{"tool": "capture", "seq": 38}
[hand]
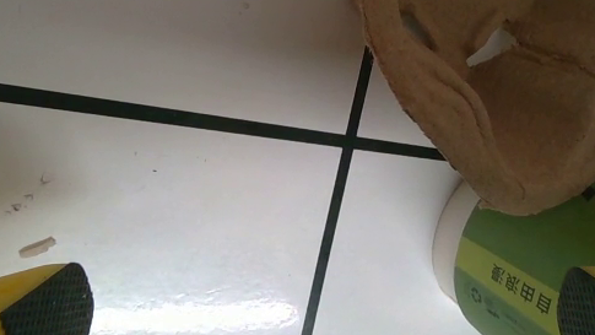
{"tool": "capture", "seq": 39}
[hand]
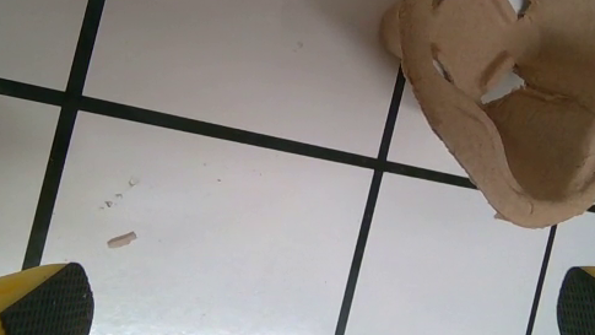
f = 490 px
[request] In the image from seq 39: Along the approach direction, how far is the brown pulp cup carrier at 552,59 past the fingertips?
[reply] 11.1 cm
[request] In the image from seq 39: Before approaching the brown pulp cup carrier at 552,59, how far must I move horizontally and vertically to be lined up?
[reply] right 9.0 cm, up 0.6 cm
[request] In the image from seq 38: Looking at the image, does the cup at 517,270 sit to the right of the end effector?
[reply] yep
